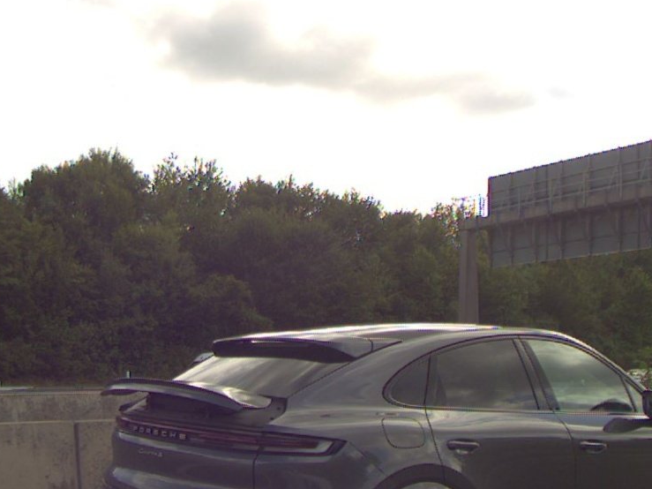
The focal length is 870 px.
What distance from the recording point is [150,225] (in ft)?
201

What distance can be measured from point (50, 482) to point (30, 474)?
0.09 meters

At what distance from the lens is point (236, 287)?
60243 mm

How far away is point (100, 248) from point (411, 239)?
3529cm

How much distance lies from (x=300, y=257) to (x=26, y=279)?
21509 mm

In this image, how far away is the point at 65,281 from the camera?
53627 millimetres

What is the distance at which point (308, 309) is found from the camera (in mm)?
63559

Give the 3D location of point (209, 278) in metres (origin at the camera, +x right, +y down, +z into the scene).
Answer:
(-8.10, 2.16, 60.01)

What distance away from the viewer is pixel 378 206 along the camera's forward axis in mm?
82569

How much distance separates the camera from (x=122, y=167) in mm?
70822

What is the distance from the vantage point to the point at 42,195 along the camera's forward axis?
6125 cm

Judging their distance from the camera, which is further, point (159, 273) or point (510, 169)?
point (159, 273)

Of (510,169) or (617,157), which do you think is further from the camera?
(510,169)

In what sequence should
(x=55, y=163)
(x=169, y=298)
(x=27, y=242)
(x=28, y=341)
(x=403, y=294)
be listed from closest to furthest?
(x=28, y=341) < (x=27, y=242) < (x=169, y=298) < (x=55, y=163) < (x=403, y=294)

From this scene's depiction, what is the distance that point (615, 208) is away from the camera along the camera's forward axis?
38078 mm

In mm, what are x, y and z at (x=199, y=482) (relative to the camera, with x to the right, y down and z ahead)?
(-510, 930, 3454)

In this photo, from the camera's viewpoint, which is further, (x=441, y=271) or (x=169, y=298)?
(x=441, y=271)

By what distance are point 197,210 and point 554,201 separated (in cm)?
3424

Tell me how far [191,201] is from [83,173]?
28.2 ft

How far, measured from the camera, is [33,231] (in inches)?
2120

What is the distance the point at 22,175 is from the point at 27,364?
18901 mm

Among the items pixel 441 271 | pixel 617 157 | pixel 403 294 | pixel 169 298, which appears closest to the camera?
pixel 617 157

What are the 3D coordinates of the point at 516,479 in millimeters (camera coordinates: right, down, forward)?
(995, 1210, 4819)
